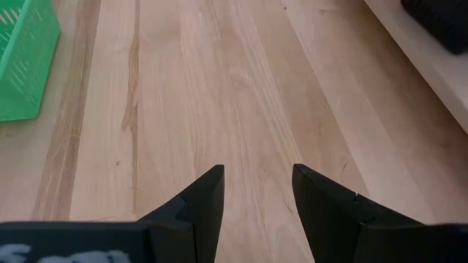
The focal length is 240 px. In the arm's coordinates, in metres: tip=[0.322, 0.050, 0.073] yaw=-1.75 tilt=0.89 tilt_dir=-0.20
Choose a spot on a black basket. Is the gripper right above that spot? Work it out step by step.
Black basket: at (441, 14)
Going straight down, the gripper lands at: (246, 213)
Gap right in the picture ≈ 0.190 m
Gap up in the picture ≈ 0.176 m
Picture right, in the arm's axes = (cos(yaw), sin(yaw)) = (cos(-1.75), sin(-1.75)) = (-0.178, -0.984)
Picture up, in the arm's axes = (-sin(yaw), cos(yaw)) = (0.984, -0.178)
Move = gap right · picture right + gap up · picture up = 0.190 · (-0.178, -0.984) + 0.176 · (0.984, -0.178) = (0.139, -0.218) m
Goal = tip + move = (0.322, 0.050) + (0.139, -0.218) = (0.461, -0.168) m
Distance to move = √(0.139² + (-0.218)²) = 0.259 m
Lined up (within 0.02 m)? 0.259 ≥ 0.02, so no
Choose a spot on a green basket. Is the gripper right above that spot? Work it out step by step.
Green basket: at (30, 26)
Going straight down, the gripper lands at: (246, 213)
Gap right in the picture ≈ -0.189 m
Gap up in the picture ≈ 0.146 m
Picture right, in the arm's axes = (cos(yaw), sin(yaw)) = (cos(-1.75), sin(-1.75)) = (-0.178, -0.984)
Picture up, in the arm's axes = (-sin(yaw), cos(yaw)) = (0.984, -0.178)
Move = gap right · picture right + gap up · picture up = -0.189 · (-0.178, -0.984) + 0.146 · (0.984, -0.178) = (0.177, 0.160) m
Goal = tip + move = (0.322, 0.050) + (0.177, 0.160) = (0.499, 0.210) m
Distance to move = √(0.177² + 0.160²) = 0.239 m
Lined up (within 0.02 m)? 0.239 ≥ 0.02, so no
